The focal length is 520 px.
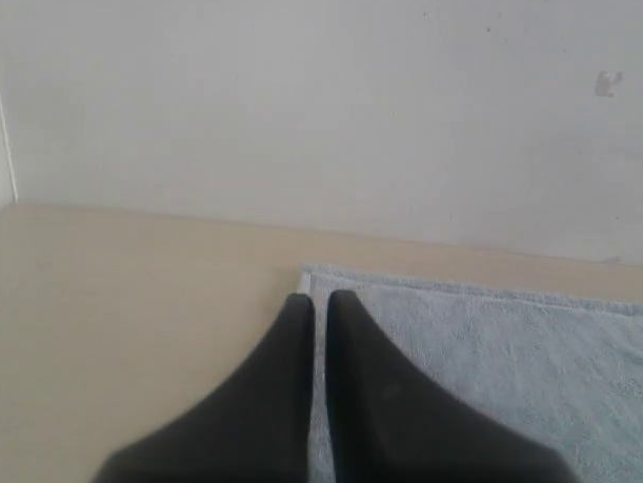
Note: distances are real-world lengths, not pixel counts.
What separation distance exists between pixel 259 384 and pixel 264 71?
59.1cm

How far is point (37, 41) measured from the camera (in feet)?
2.068

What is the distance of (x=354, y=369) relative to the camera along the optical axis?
3.24 inches

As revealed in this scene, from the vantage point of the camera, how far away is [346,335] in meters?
0.094

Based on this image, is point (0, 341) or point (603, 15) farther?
point (603, 15)

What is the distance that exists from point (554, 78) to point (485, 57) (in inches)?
3.29

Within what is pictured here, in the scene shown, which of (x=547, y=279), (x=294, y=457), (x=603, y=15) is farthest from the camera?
(x=547, y=279)

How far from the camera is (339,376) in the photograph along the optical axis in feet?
0.304

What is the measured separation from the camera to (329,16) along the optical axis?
584 millimetres

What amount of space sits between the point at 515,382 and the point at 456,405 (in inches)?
17.52

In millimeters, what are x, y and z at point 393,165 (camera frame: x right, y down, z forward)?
(92, -98, 663)

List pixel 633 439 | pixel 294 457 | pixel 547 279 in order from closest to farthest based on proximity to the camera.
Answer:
pixel 294 457 → pixel 633 439 → pixel 547 279

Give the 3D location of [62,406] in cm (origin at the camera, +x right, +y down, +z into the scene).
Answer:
(-19.6, 12.5, 40.4)

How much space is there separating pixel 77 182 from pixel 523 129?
0.590 m

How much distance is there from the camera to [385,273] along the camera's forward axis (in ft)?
2.072

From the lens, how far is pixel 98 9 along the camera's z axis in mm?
605

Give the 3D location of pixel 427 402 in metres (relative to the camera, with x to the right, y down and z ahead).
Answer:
(0.015, 0.022, 0.072)

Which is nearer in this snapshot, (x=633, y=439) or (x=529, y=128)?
(x=633, y=439)

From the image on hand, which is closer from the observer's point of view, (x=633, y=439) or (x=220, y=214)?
(x=633, y=439)

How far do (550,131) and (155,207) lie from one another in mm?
525

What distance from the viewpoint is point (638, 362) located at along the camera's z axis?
511 mm

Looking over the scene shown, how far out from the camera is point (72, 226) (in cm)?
67.1

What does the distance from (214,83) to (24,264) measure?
0.982 feet
